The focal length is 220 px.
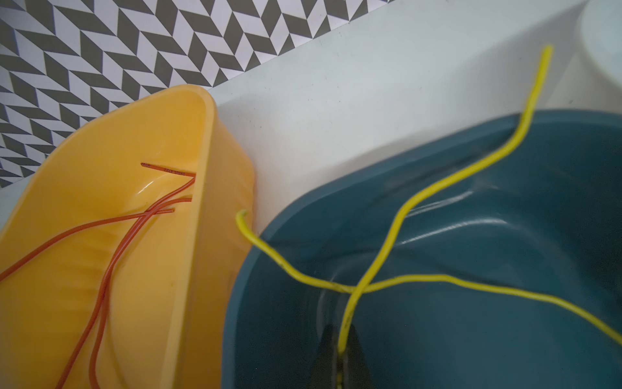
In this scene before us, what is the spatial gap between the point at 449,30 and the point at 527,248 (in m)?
0.21

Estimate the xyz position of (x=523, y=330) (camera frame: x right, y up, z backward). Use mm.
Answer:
(94, -55, -108)

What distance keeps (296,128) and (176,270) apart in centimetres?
16.1

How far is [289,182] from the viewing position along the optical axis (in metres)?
0.19

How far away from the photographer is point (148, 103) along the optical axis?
184 mm

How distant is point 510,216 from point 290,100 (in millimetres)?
219

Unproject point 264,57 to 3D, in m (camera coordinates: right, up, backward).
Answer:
(-0.093, 0.193, -0.289)

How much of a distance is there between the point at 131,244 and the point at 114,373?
0.325ft

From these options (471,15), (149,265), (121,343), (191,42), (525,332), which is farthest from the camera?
(191,42)

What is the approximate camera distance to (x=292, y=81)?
25.2 centimetres

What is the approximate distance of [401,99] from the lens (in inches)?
7.63

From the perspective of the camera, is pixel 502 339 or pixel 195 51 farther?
pixel 195 51

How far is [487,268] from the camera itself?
11.7 centimetres

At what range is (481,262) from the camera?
11.8 centimetres

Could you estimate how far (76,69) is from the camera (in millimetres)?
261

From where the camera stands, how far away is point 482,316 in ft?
0.37

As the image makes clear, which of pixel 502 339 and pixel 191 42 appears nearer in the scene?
pixel 502 339

